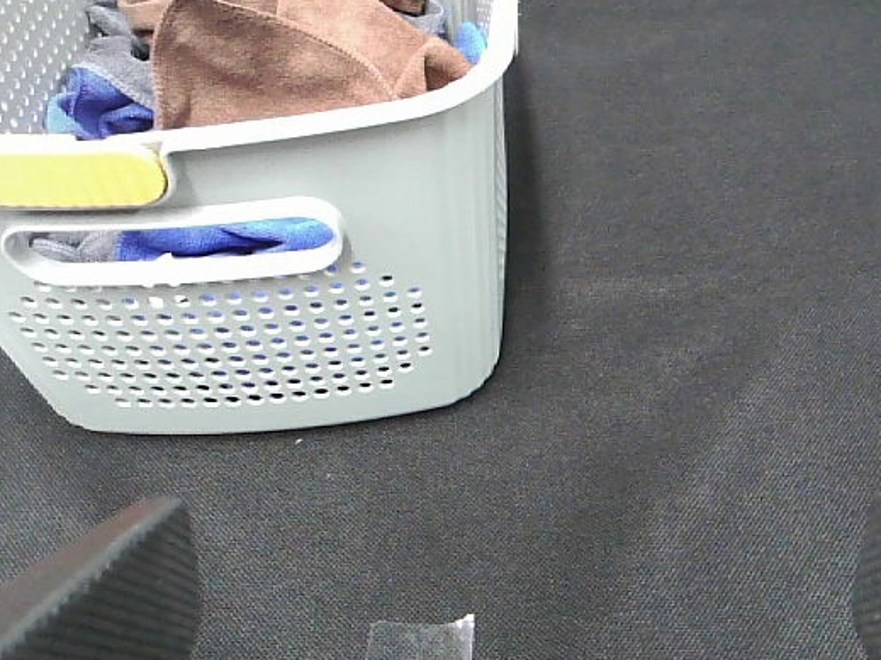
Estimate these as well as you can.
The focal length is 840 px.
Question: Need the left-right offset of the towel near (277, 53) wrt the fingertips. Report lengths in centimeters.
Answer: Left: 12.7 centimeters.

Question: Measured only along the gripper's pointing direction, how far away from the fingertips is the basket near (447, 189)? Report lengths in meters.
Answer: 0.216 meters.

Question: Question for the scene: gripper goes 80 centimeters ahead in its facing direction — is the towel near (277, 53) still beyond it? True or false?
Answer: False.

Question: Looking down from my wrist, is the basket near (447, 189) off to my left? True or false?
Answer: True.

